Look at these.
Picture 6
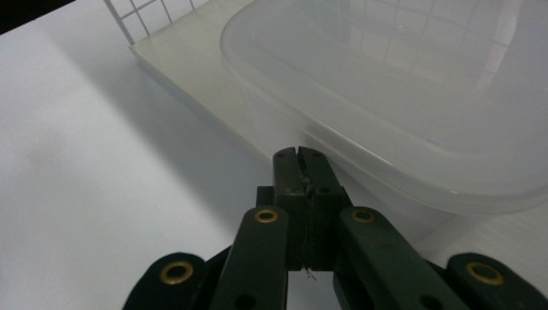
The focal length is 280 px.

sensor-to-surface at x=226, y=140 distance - 186 millimeters
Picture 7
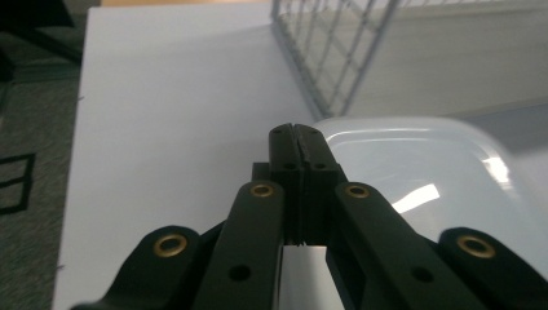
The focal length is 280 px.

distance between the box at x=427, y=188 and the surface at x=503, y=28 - 249 millimeters
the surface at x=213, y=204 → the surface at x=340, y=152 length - 94 millimeters
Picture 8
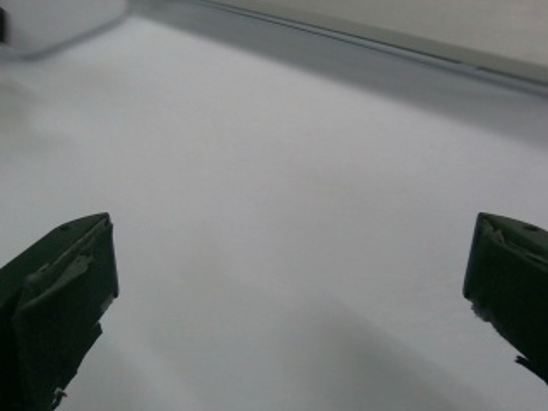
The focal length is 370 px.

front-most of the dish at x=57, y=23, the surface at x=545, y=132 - The surface at x=545, y=132
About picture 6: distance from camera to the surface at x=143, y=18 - 288 millimeters
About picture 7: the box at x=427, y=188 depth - 198 millimeters
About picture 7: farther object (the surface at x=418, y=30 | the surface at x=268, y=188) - The surface at x=418, y=30
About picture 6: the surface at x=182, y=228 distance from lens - 156 millimeters
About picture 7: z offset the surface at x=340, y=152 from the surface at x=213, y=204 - 29 millimeters
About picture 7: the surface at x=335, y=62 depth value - 247 millimeters
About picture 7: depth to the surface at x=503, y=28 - 311 millimeters
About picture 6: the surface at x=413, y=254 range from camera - 59 millimeters
